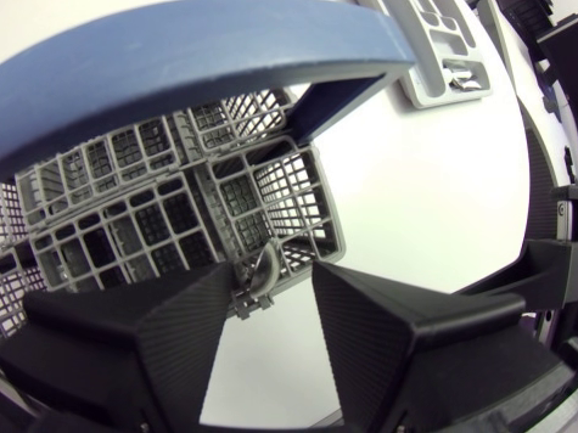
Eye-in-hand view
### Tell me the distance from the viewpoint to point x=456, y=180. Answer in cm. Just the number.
36.5

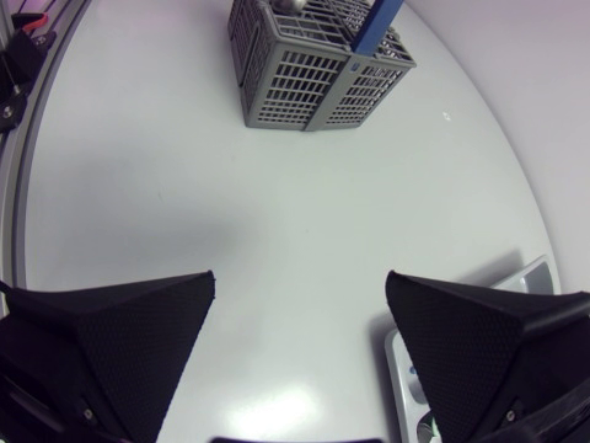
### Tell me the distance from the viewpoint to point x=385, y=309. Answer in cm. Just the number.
25.9

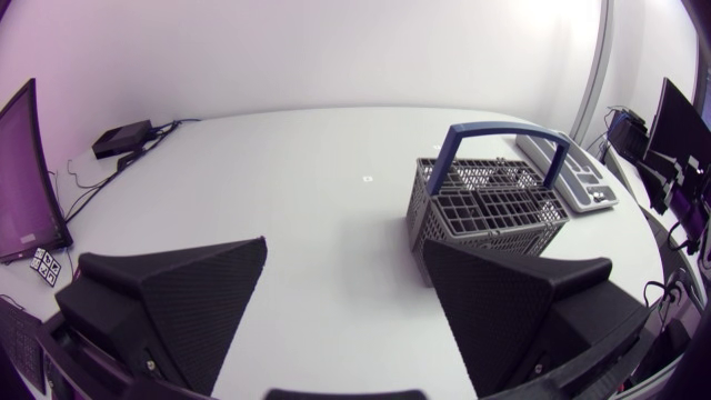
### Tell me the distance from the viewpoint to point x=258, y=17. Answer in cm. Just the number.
57.6

